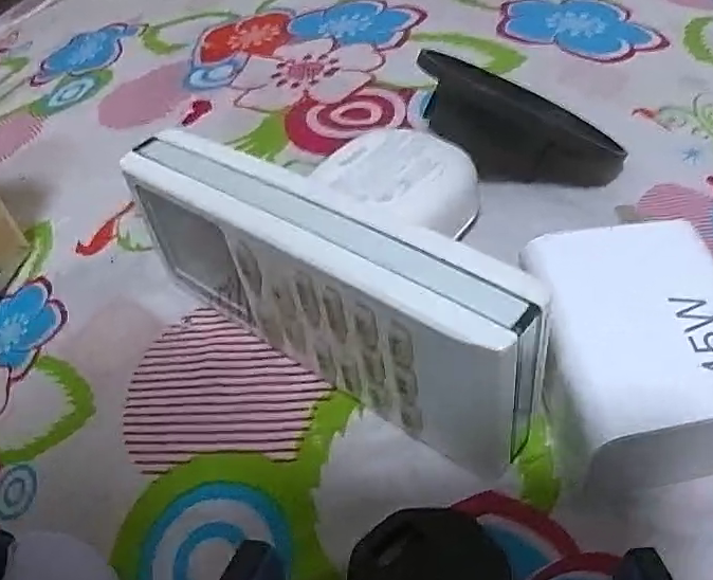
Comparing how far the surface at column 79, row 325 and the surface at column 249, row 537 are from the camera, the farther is the surface at column 79, row 325.
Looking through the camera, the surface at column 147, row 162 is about 0.167 metres away.
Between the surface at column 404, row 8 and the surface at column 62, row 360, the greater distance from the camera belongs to the surface at column 404, row 8.
